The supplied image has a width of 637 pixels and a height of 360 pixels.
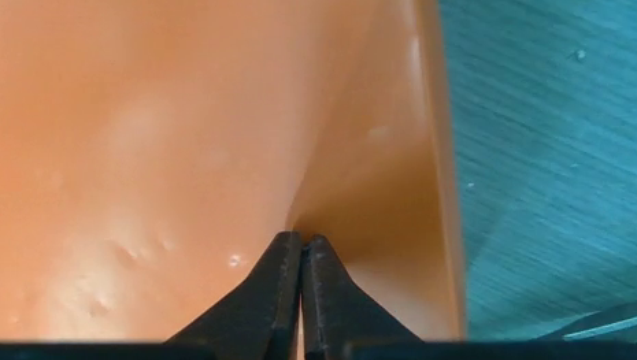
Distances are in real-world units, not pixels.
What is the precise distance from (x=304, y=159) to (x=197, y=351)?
3.75 inches

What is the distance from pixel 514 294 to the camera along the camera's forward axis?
0.21 m

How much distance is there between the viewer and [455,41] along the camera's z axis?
0.19 meters

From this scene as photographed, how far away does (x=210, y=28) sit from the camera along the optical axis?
126 mm

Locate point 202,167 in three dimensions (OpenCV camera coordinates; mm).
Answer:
(-27, -3, 135)

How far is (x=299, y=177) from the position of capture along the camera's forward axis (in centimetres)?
13.0

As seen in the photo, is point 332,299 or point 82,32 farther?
point 82,32

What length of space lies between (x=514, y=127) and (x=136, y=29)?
12.1cm

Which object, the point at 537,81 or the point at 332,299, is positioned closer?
the point at 332,299

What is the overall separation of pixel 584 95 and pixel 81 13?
14.5 cm

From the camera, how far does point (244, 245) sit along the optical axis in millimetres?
139

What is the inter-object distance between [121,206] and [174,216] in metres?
0.01

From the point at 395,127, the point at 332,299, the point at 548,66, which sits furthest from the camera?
the point at 548,66

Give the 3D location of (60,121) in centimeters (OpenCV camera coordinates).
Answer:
(-6.2, -1.4, 14.1)

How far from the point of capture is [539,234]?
0.20 metres

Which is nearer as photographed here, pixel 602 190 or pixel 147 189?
pixel 147 189

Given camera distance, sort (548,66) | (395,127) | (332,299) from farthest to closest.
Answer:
(548,66) > (395,127) > (332,299)

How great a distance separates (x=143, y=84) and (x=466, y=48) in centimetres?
10.3

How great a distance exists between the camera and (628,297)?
20.3cm

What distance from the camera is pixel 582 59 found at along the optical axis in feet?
0.59

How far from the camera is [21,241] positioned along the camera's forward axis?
15.4cm

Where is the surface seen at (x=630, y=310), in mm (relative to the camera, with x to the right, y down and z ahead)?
(107, 45, 204)

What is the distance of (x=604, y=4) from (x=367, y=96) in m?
0.10
